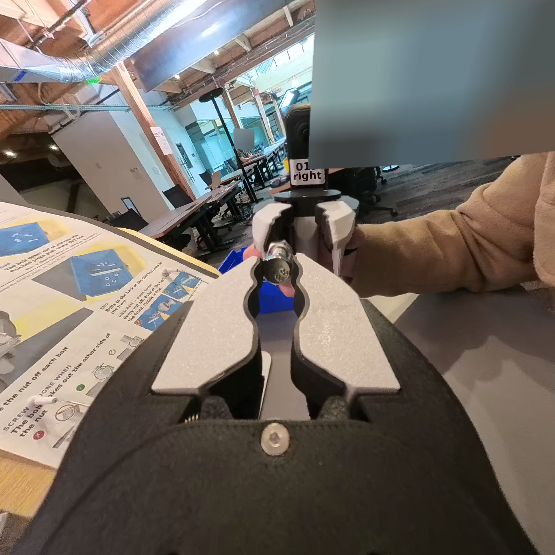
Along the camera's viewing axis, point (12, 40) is 315.8 cm out.
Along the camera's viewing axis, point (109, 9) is 307.6 cm out.
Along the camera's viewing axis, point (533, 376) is 28.2 cm out.
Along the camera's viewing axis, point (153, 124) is 389.9 cm out.
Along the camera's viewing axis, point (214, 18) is 317.6 cm out.
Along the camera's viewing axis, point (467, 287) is 38.7 cm out.
